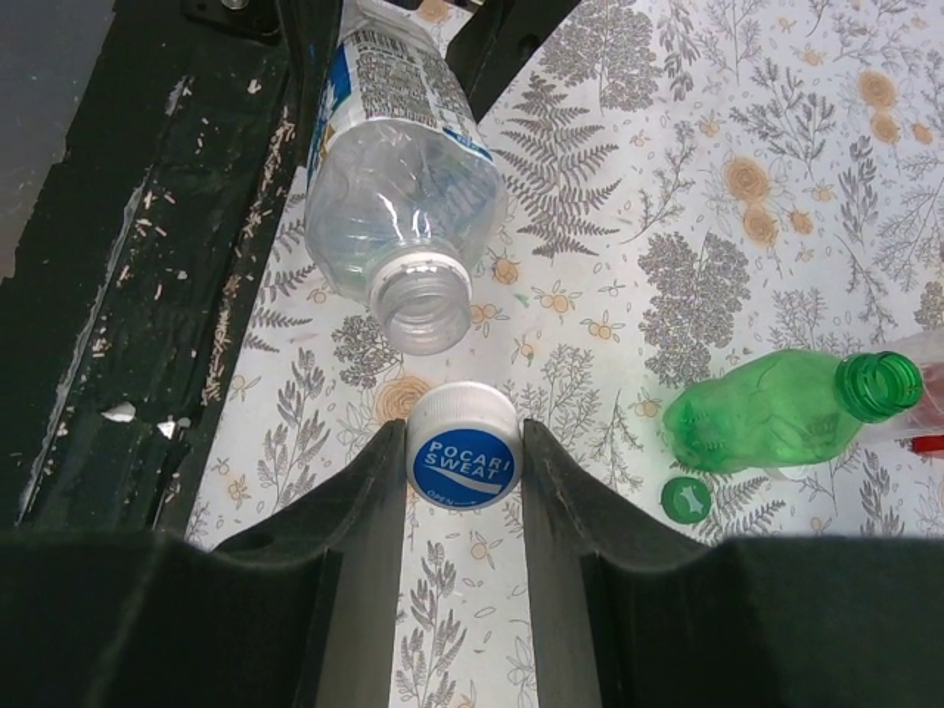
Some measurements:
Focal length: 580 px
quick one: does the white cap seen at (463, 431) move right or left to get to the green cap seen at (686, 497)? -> right
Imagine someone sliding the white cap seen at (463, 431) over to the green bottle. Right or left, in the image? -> right
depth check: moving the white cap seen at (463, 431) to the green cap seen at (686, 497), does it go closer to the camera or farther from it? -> farther
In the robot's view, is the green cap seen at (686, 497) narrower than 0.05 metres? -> yes
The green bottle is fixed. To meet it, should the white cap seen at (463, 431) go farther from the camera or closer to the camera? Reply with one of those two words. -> farther
